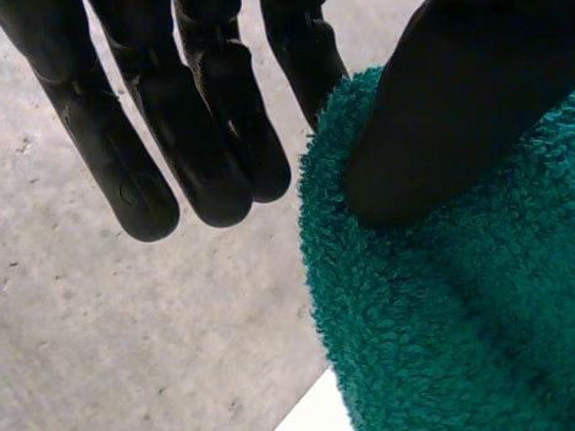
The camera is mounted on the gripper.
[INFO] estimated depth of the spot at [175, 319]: 71.7 cm.
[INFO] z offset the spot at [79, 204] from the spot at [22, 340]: 10.2 cm.
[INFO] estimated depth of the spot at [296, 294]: 86.1 cm.
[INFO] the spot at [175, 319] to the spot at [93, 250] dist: 15.7 cm.
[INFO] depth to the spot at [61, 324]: 62.6 cm.
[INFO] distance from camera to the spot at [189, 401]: 68.7 cm.
